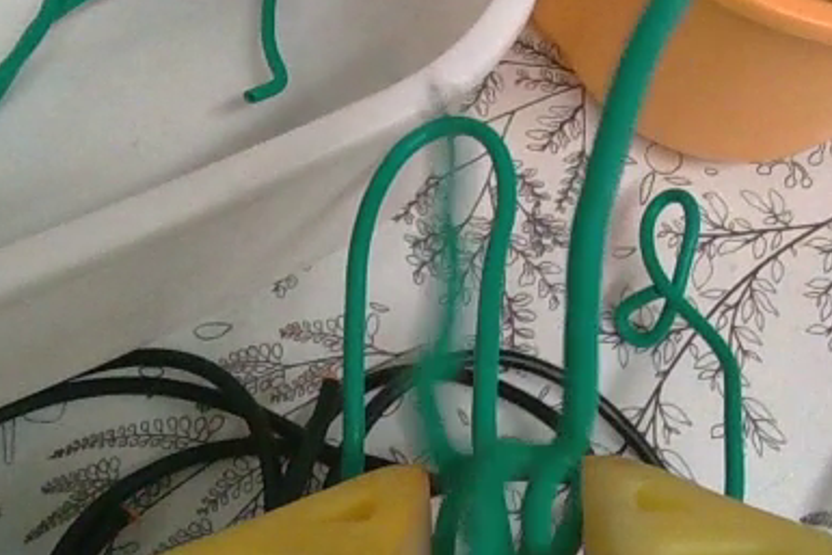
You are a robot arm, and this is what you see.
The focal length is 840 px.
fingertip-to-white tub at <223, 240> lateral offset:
left by 41mm
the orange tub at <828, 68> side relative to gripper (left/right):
right
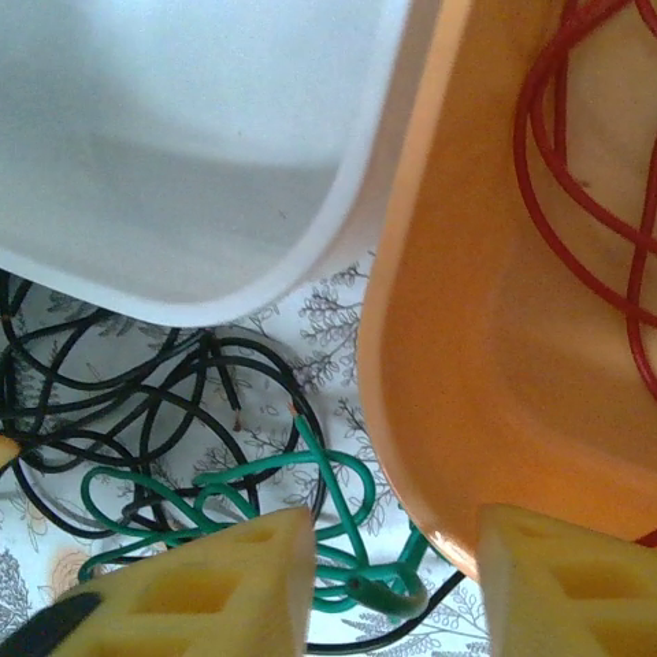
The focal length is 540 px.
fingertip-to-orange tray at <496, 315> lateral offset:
right by 31mm
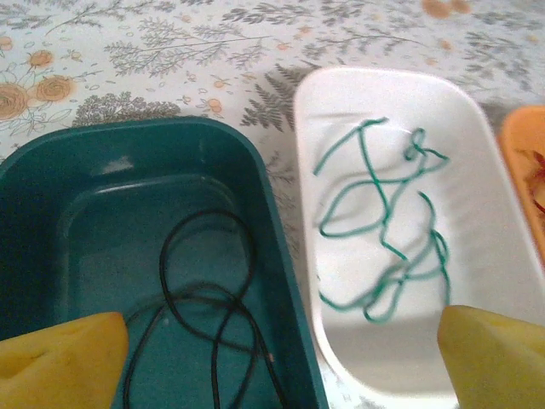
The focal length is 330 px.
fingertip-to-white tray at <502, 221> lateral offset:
right by 168mm
